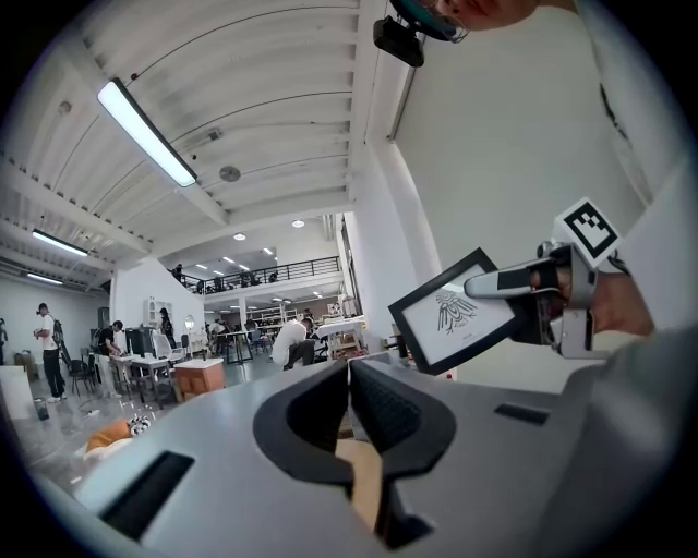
<question>Out of the spot at pixel 434,190 and the spot at pixel 245,295, which is closer in? Answer in JSON.</question>
<answer>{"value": "spot at pixel 434,190"}</answer>
<question>Would you say the spot at pixel 221,279 or the spot at pixel 295,353 is farther from the camera? Answer in JSON.</question>
<answer>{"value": "spot at pixel 221,279"}</answer>
<question>Hey, which is nearer the camera, the spot at pixel 381,194 or the spot at pixel 432,246? Answer in JSON.</question>
<answer>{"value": "spot at pixel 432,246"}</answer>
<question>Kindly provide the distance between the spot at pixel 434,190 and the spot at pixel 432,246. [meters] No need to be exact. Answer in JSON.</question>
<answer>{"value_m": 0.4}</answer>
<question>How much distance separates the camera from the spot at pixel 314,144? [meters] No need to be exact. Answer in JSON.</question>
<answer>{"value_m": 1.5}</answer>
